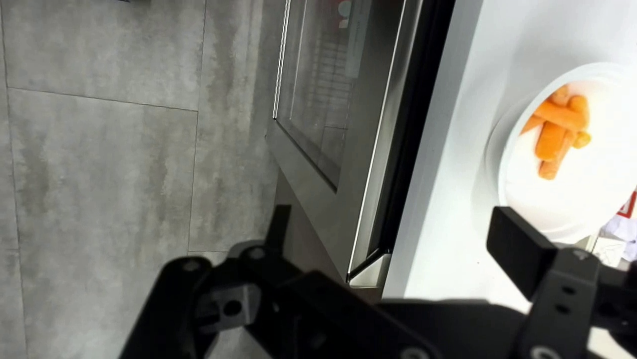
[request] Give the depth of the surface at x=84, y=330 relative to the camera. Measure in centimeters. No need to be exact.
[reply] The z-distance from the camera to the surface at x=84, y=330 is 127cm.
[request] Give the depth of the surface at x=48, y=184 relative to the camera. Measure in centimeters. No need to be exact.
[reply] The z-distance from the camera to the surface at x=48, y=184 is 107cm.
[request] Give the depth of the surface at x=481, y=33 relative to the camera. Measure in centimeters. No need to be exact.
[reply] The z-distance from the camera to the surface at x=481, y=33 is 29cm.
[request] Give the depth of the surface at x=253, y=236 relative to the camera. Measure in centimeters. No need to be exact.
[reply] The z-distance from the camera to the surface at x=253, y=236 is 132cm.
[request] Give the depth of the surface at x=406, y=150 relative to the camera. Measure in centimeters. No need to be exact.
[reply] The z-distance from the camera to the surface at x=406, y=150 is 36cm.
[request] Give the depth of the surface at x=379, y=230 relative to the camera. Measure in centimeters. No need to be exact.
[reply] The z-distance from the camera to the surface at x=379, y=230 is 39cm.
